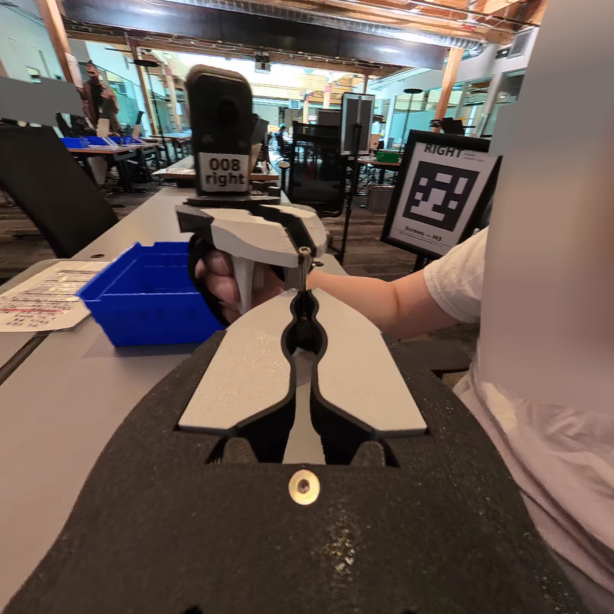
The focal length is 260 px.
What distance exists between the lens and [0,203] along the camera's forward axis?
331.7 centimetres

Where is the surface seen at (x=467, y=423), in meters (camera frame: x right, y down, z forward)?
(0.041, 0.030, 0.065)

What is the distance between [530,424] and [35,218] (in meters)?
1.369

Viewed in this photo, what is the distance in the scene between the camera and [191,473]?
0.167 feet

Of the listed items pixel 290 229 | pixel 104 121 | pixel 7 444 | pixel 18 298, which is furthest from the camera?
pixel 104 121

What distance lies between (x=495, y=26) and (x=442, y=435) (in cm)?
782.3

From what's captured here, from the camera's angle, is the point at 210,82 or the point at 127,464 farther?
the point at 210,82

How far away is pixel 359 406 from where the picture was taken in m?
0.069

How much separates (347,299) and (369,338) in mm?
295

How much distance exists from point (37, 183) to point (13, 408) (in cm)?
100.3

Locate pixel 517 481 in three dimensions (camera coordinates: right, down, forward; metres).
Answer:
(0.248, 0.205, 0.303)

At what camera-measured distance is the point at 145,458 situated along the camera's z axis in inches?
2.24

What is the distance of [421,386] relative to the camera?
0.075 meters

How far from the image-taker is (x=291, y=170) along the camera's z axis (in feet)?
6.530

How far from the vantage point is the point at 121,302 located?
0.356 m

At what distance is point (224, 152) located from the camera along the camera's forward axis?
8.00 inches

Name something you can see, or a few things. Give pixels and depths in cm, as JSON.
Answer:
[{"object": "grey table", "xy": [50, 415], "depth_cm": 30.6}]
